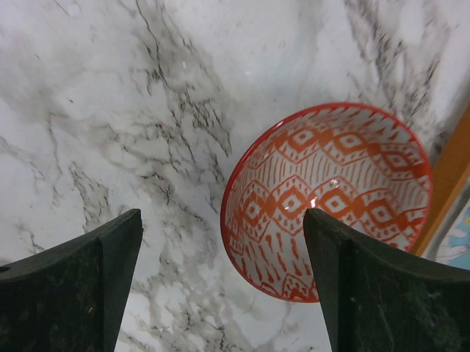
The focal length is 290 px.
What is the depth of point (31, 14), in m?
0.152
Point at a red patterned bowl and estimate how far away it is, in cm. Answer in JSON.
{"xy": [345, 159], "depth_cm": 18.4}
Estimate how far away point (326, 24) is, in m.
0.174
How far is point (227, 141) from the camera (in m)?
0.190
